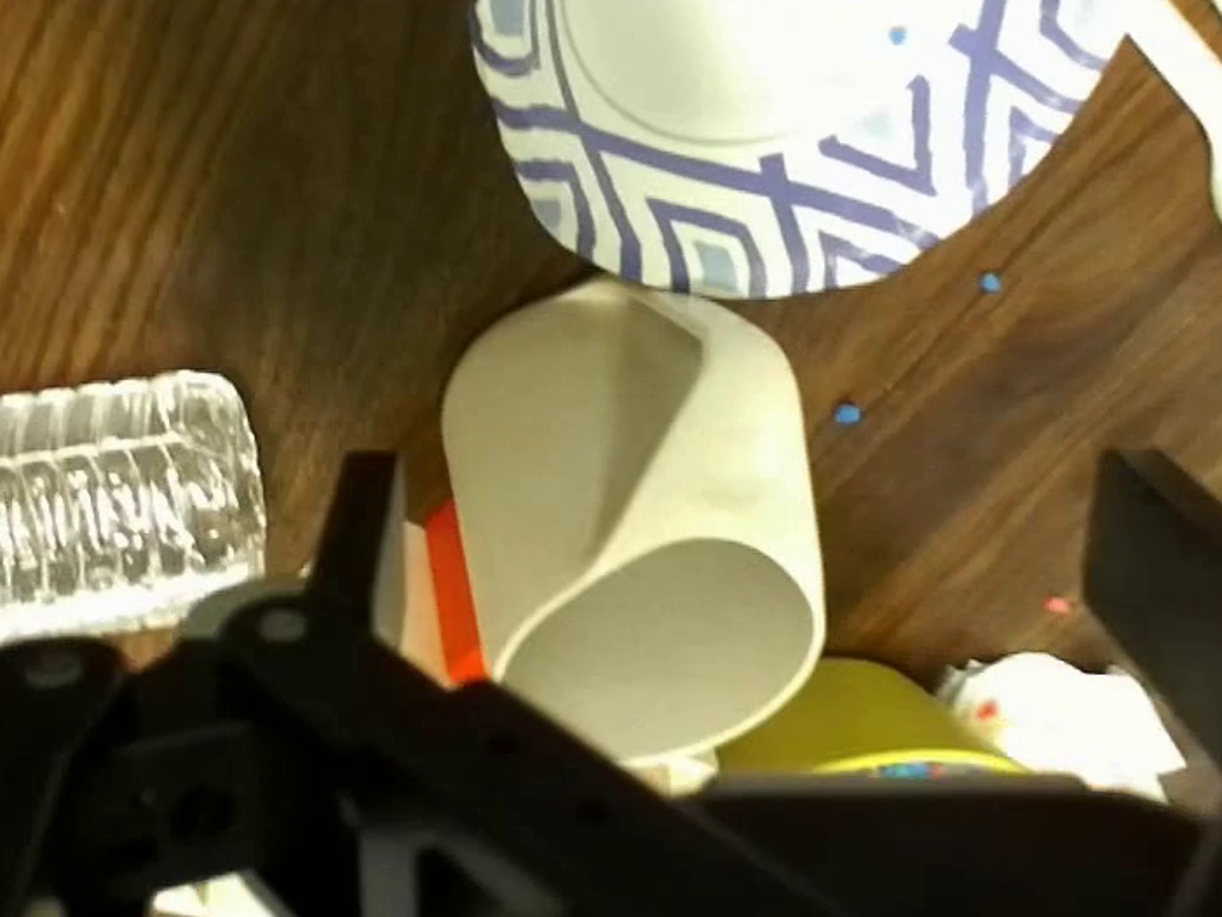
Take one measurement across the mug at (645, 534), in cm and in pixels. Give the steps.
Actual size ≈ 9.0 cm
Edges: (459, 534), (818, 534)
Size in pixels = 818 − 459 = 359 px
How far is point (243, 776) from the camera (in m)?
0.11
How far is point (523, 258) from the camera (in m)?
0.34
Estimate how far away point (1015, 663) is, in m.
0.51
